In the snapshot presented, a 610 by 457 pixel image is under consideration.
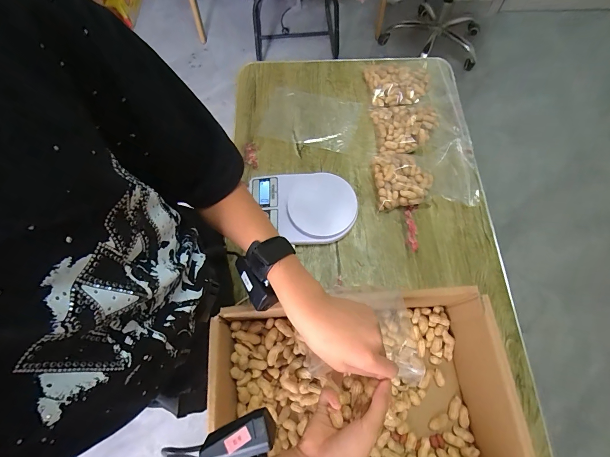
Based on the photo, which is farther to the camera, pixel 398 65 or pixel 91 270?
pixel 398 65

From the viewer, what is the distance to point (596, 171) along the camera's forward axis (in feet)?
4.820

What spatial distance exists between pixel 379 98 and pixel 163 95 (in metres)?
0.592

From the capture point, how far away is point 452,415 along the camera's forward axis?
0.500 metres

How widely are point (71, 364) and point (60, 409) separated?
29 mm

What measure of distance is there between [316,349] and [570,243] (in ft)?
5.014

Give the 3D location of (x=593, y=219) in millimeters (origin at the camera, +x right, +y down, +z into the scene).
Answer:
(1247, -38, 1365)

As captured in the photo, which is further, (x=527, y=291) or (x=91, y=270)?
(x=527, y=291)

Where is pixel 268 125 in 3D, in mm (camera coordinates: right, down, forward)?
(-86, -244, 750)

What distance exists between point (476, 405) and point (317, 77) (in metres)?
0.764

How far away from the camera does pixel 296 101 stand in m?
0.764

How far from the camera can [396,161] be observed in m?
0.676

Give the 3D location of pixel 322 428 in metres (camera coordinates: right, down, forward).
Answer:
(0.018, 0.204, 0.322)

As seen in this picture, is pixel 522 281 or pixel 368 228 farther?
pixel 522 281

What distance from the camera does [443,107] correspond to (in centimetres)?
74.0

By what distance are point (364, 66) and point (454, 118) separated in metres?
0.262

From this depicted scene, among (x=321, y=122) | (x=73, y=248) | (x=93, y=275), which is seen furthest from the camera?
(x=321, y=122)

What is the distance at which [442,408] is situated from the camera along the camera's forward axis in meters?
0.514

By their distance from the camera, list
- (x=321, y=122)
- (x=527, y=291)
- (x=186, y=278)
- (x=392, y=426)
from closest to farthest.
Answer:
1. (x=186, y=278)
2. (x=392, y=426)
3. (x=321, y=122)
4. (x=527, y=291)

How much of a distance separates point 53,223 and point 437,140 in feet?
2.402

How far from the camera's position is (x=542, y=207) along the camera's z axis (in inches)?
57.24

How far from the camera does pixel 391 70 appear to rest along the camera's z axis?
2.563ft

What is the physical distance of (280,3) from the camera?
194.4 cm
